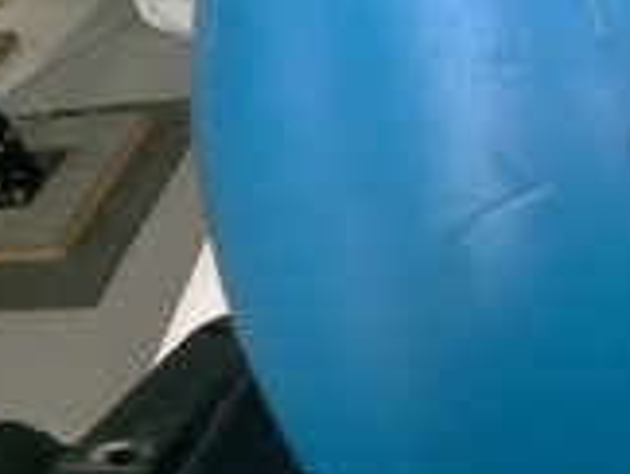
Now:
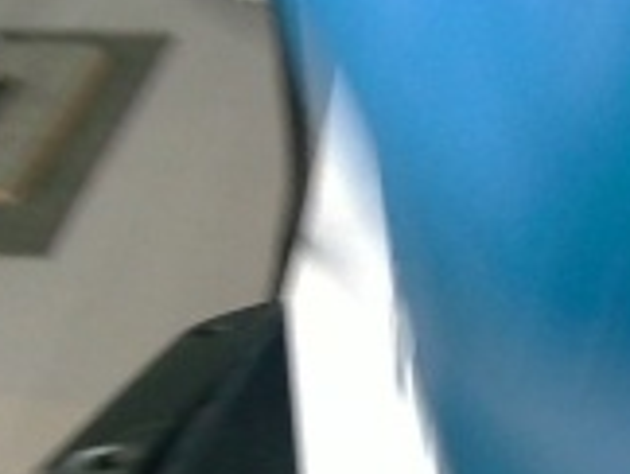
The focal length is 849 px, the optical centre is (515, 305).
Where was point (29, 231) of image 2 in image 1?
[78, 284]
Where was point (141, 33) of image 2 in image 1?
[186, 99]
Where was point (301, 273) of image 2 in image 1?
hidden
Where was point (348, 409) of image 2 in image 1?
hidden
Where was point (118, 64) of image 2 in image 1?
[159, 127]
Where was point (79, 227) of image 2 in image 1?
[126, 276]
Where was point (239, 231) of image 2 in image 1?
hidden
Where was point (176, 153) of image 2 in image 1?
hidden
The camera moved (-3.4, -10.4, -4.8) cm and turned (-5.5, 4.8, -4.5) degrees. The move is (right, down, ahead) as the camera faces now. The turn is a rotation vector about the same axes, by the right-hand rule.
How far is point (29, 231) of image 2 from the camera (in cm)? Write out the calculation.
Match in image 1: (78, 284)
Lens distortion: small
Corrected for the turn = (78, 284) rotated by (5.5, -4.8, 4.5) degrees = (-14, 160)
Shift in y = 160 - 231 = -71 px
Pixels from centre = 160 - 305 = -145 px
Depth = (focal length * move down - pixels from centre * move ahead) / shift = (849 * (-10.4) - (-145) * (-4.8)) / (-71) = (-8829.6 - 696) / (-71) = -9525.6 / (-71) = 134.2 cm
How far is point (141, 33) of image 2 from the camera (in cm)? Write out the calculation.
Match in image 1: (186, 99)
Lens distortion: small
Corrected for the turn = (186, 99) rotated by (5.5, -4.8, 4.5) degrees = (111, -29)
Shift in y = -29 - 33 = -62 px
Pixels from centre = -29 - 305 = -334 px
Depth = (focal length * move down - pixels from centre * move ahead) / shift = (849 * (-10.4) - (-334) * (-4.8)) / (-62) = (-8829.6 - 1603.2) / (-62) = -10432.8 / (-62) = 168.3 cm
